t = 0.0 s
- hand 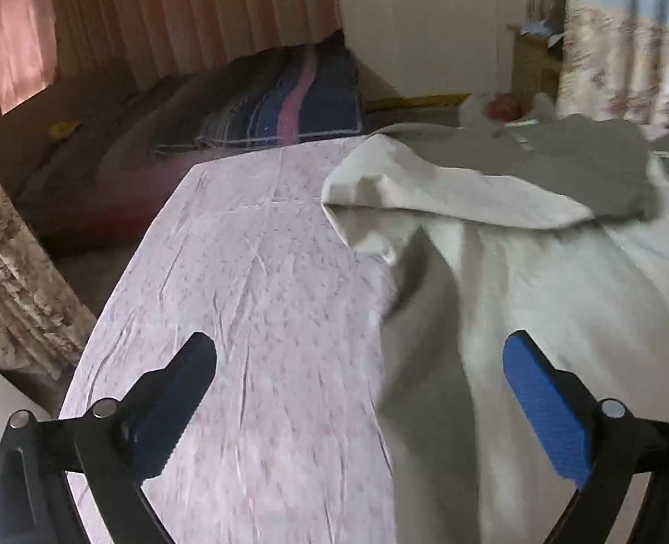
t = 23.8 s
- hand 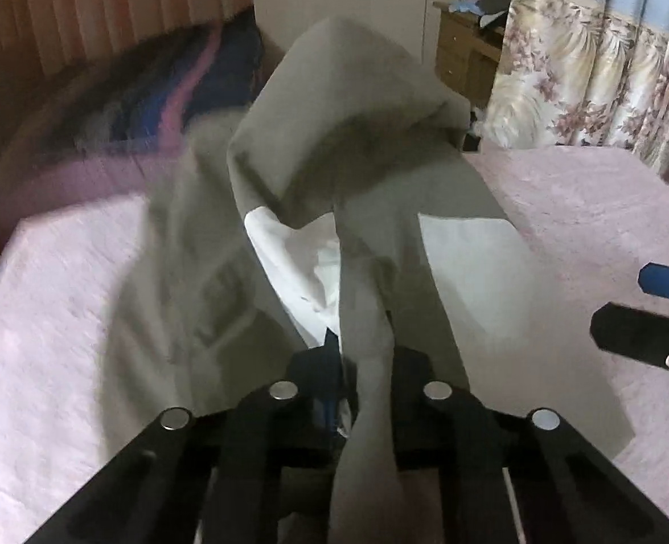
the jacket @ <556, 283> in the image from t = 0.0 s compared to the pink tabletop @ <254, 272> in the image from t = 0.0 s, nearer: The jacket.
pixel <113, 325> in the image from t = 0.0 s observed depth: 34cm.
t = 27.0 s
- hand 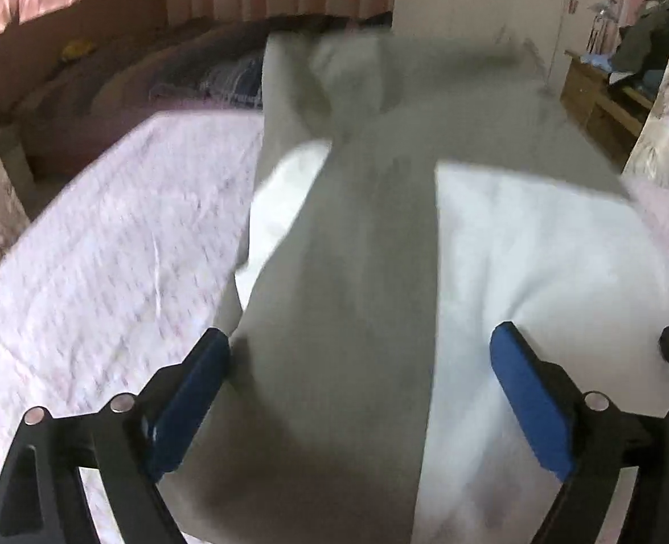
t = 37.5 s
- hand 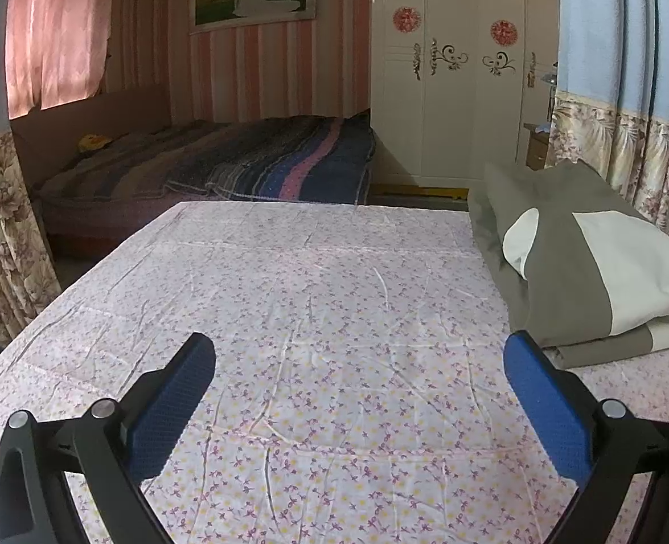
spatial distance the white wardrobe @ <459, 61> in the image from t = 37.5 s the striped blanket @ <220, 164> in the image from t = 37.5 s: 189cm.
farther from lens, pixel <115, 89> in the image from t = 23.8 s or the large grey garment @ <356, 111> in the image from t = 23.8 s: Pixel <115, 89> in the image from t = 23.8 s.
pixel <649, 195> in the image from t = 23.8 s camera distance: 35cm.
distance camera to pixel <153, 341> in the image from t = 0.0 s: 32cm.
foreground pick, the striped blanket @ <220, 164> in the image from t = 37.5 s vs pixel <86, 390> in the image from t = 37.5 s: Pixel <86, 390> in the image from t = 37.5 s.
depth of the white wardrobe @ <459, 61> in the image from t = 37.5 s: 216cm.
